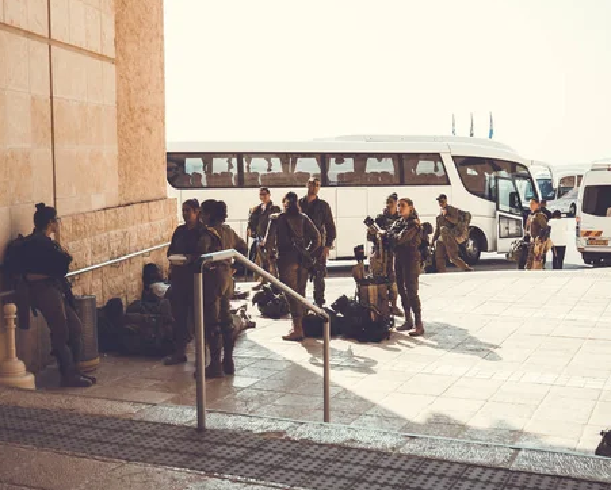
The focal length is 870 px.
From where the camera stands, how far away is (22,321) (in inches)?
329

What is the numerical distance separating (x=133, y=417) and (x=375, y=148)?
17545 mm

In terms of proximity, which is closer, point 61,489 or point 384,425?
point 61,489

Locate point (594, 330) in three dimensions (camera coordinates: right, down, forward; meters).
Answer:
(3.75, 1.12, 11.36)

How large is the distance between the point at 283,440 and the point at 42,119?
590 centimetres

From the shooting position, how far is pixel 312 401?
26.4ft

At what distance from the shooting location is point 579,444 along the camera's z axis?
22.4ft

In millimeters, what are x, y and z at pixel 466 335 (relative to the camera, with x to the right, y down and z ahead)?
(2065, 1154, 11172)

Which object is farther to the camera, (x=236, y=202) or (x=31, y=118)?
(x=236, y=202)

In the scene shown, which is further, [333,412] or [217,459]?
[333,412]

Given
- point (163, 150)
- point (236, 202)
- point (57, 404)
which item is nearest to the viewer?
point (57, 404)

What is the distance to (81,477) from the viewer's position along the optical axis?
4217mm

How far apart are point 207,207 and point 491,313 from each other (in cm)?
553

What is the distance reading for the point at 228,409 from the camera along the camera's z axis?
25.5ft

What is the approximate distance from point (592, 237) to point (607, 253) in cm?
56

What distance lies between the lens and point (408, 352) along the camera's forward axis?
10.2 metres

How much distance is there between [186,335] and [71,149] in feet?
8.65

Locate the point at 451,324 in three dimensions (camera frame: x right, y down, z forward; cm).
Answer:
(200, 109, 1194)

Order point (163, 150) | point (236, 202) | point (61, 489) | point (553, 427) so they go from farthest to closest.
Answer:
point (236, 202), point (163, 150), point (553, 427), point (61, 489)

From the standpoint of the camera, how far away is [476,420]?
7460mm

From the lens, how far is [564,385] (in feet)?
28.2

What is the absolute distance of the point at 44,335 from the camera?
30.5ft

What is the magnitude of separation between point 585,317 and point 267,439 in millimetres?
8622
